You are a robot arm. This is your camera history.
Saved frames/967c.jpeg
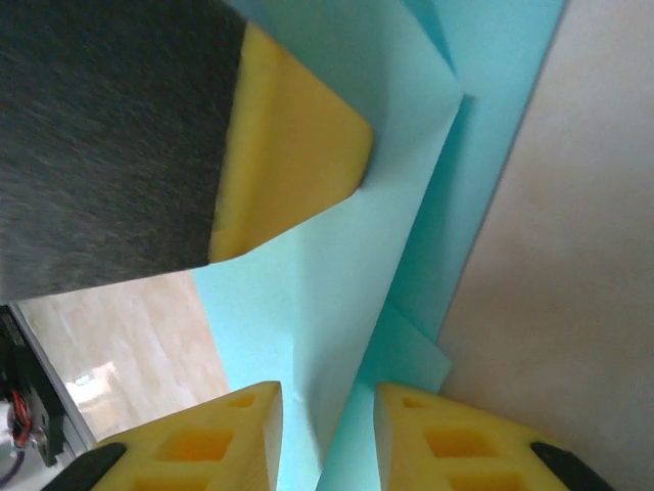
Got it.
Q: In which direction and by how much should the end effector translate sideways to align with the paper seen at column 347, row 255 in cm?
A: Right 0.4 cm
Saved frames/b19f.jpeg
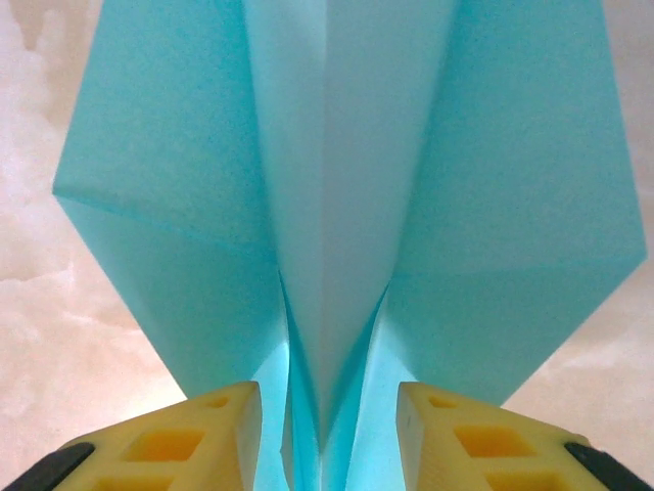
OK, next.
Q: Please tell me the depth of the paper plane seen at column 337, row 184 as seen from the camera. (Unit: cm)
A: 8.1 cm
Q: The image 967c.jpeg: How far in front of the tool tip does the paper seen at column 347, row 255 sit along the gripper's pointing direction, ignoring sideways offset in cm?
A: 1.8 cm
